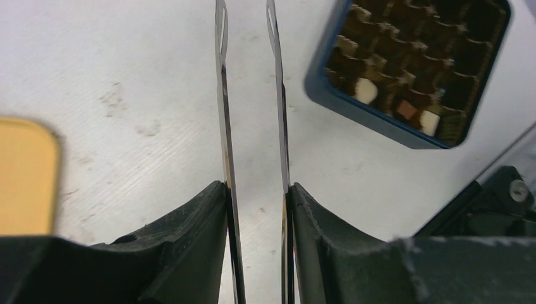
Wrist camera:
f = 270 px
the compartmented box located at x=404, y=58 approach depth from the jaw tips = 0.20m.
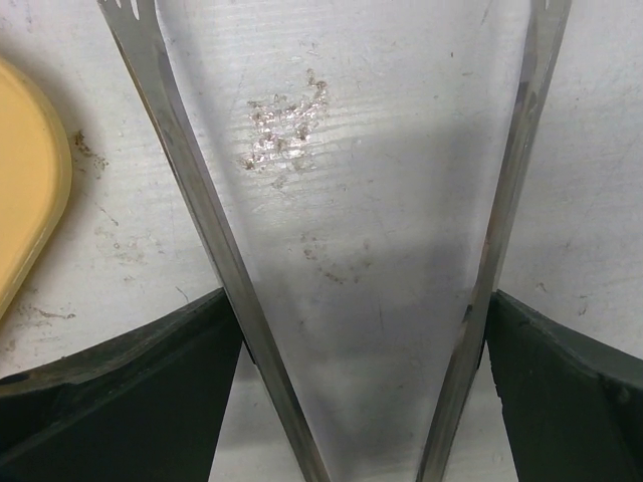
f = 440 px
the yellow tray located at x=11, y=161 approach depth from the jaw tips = 0.03m.
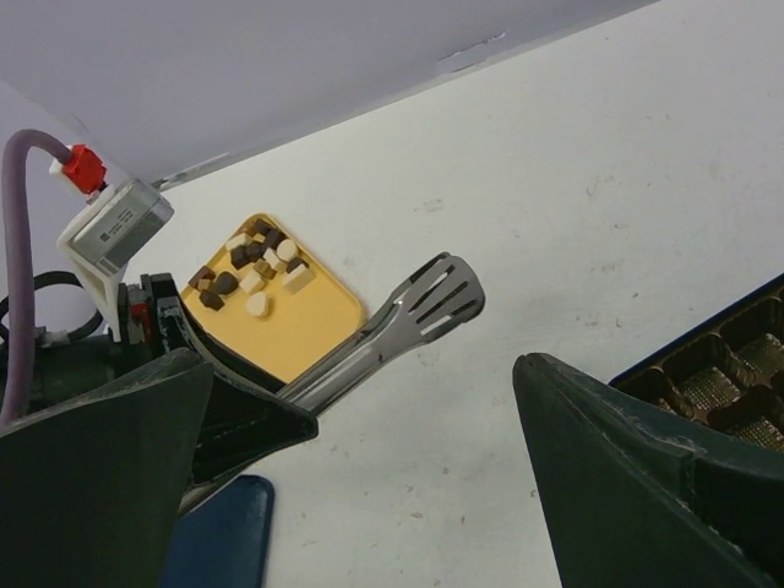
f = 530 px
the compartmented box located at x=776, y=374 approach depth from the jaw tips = 0.09m.
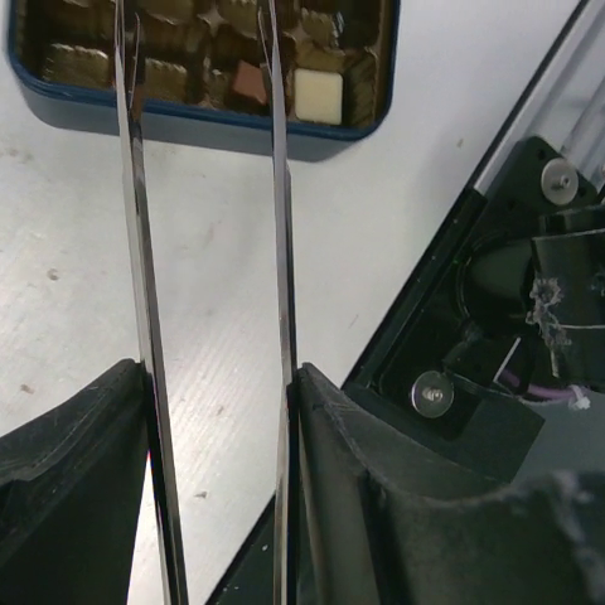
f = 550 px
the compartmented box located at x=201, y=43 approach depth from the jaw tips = 0.19m.
